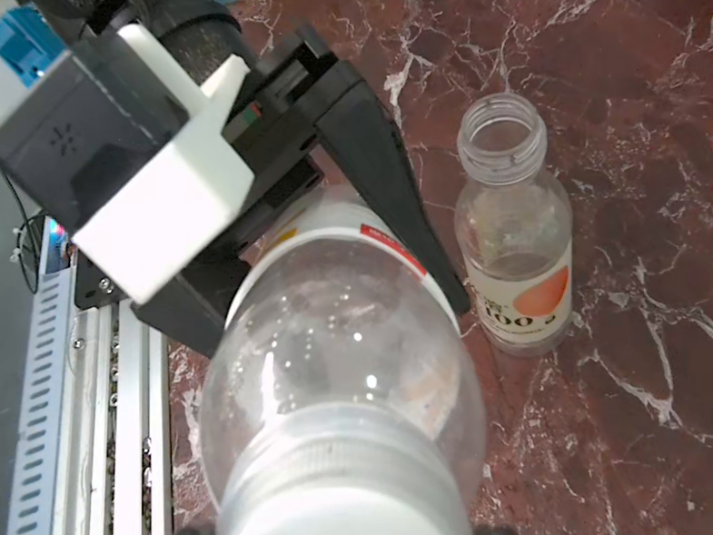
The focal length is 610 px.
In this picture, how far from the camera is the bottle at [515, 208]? 30.9 cm
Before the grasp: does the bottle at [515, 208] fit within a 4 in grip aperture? Yes
